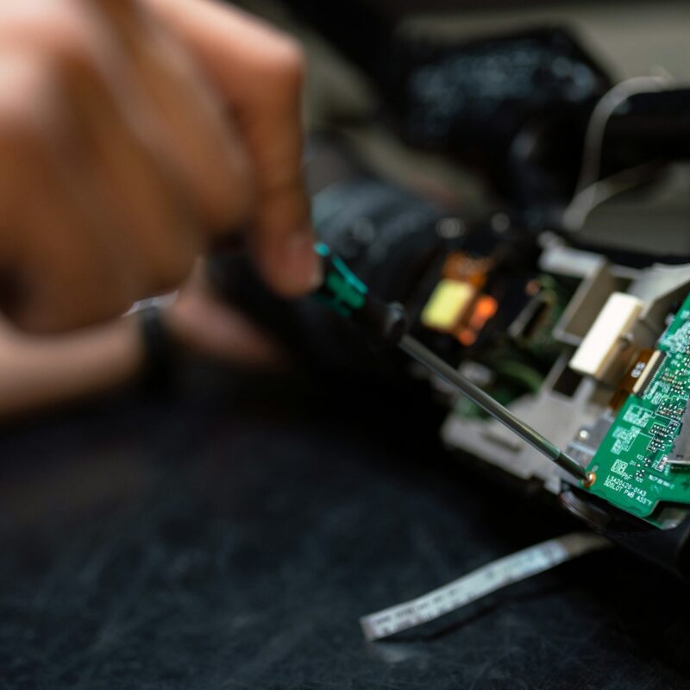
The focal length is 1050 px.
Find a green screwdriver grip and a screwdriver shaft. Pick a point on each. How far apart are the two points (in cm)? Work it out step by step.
Green screwdriver grip: at (359, 301), depth ≈ 28.7 cm
Screwdriver shaft: at (490, 404), depth ≈ 26.6 cm
Difference across the image ≈ 4.3 cm
Depth difference = 28.7 − 26.6 = 2.1 cm
Total distance = √(difference across the image² + depth difference²) = √(4.3² + 2.1²) = 4.8 cm
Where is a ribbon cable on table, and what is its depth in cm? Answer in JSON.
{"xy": [480, 584], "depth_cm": 28.3}
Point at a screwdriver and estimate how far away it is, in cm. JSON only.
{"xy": [397, 333], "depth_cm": 28.1}
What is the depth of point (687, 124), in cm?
33.1
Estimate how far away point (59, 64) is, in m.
0.247
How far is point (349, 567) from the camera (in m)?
0.305
